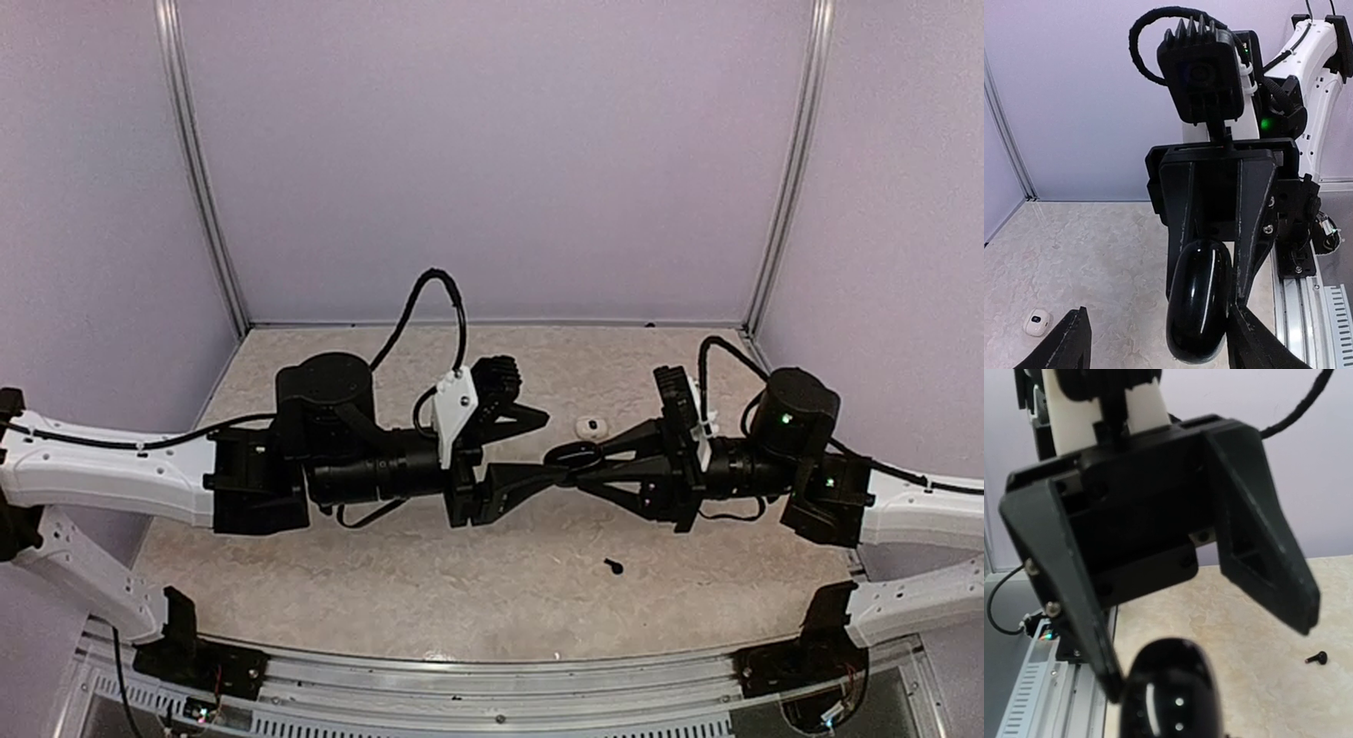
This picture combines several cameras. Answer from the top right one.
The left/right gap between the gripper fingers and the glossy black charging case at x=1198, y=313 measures 0.014 m right.
